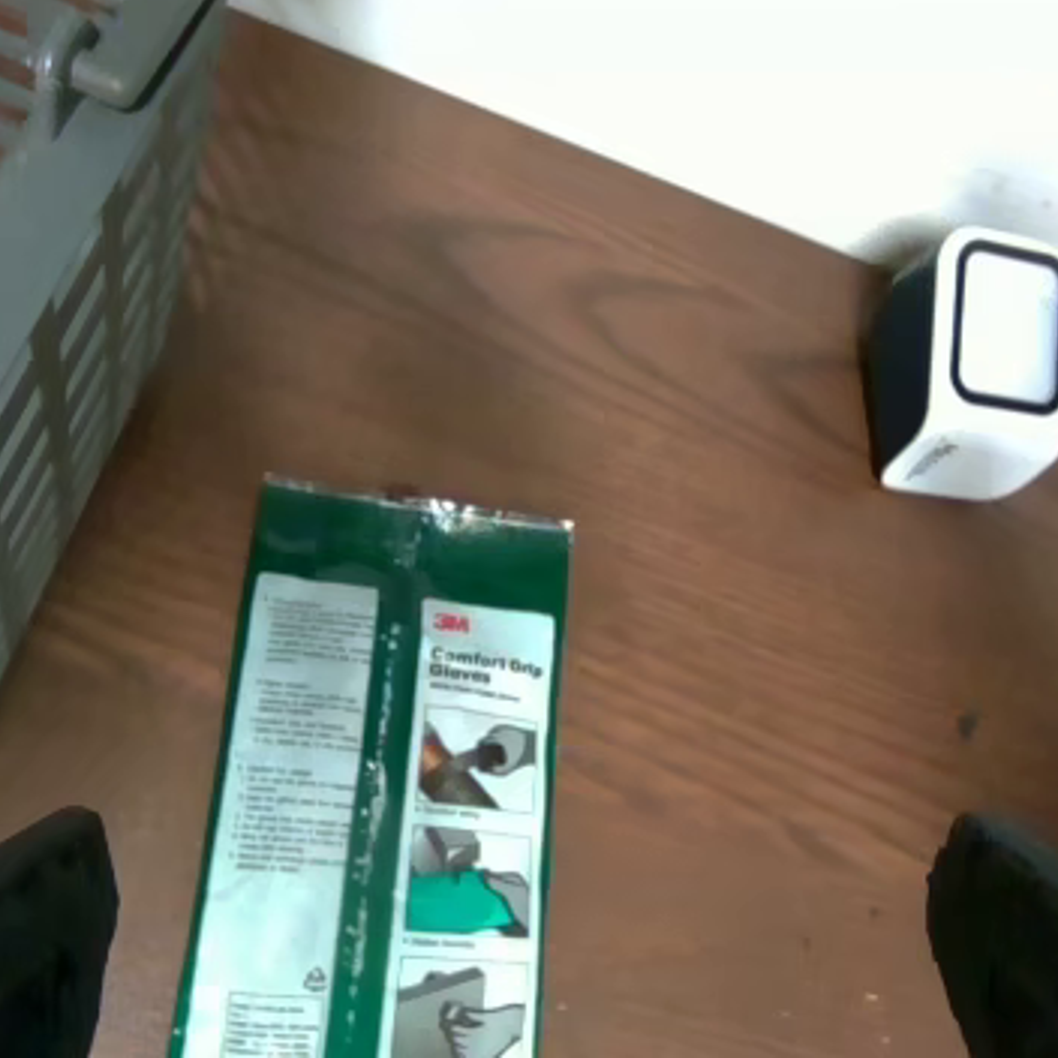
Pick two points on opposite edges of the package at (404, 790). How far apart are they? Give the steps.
Physical size ≈ 13.6 cm
Edges: (221, 768), (549, 808)
Size in pixels = √((549 - 221)² + (808 - 768)²) = 330 px
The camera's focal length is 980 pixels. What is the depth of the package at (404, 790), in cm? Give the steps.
Distance from the camera = focal length × physical size / size in pixels = 980 × 13.6 / 330 = 40.4 cm
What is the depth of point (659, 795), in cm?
43.4
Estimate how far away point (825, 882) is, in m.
0.443
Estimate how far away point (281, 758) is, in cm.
39.3
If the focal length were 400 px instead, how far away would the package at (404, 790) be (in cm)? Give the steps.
Distance from the camera = focal length × physical size / size in pixels = 400 × 13.6 / 330 = 16.5 cm
